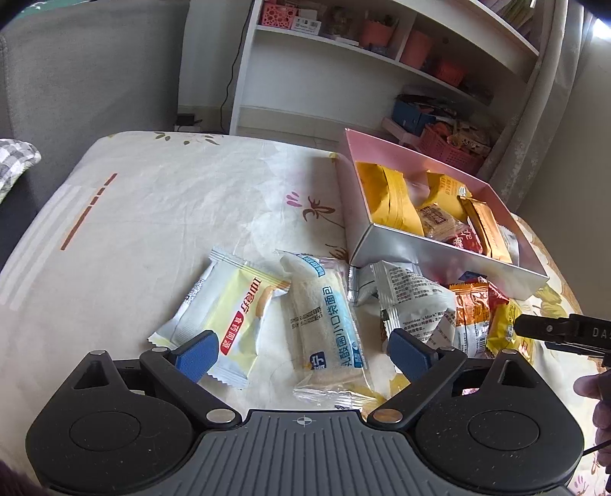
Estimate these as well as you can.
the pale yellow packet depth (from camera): 167 millimeters
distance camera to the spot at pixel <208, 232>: 222 millimeters
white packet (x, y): <412, 301>
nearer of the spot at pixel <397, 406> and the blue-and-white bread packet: the spot at pixel <397, 406>
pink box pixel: <451, 263>
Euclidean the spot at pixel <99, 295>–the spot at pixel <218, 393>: 108 millimeters
